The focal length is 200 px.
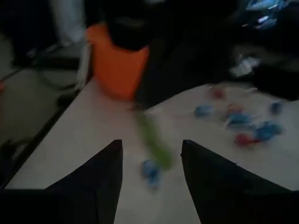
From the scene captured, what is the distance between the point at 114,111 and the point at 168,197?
0.725 feet

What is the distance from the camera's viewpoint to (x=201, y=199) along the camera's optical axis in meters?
0.084

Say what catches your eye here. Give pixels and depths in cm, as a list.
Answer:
- candy [153, 140]: 35.7 cm

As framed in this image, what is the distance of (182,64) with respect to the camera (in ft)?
0.521

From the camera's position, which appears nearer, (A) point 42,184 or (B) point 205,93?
(A) point 42,184

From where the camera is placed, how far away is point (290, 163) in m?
0.331

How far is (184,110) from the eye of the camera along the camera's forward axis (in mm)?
445

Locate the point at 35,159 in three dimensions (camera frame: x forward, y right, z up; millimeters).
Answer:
(297, -174, -73)

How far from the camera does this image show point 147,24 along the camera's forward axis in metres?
0.172

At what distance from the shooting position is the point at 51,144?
0.326 m

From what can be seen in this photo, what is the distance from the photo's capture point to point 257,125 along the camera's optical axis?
413 millimetres

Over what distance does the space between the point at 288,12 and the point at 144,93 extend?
105mm

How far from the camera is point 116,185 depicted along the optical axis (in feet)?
0.284

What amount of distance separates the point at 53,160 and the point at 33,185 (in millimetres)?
47

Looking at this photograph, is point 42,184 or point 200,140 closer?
point 42,184

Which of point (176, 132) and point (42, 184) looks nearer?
point (42, 184)

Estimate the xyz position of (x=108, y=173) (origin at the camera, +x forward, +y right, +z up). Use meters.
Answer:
(0.071, -0.015, -0.022)

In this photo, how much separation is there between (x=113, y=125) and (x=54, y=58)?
1.245 ft
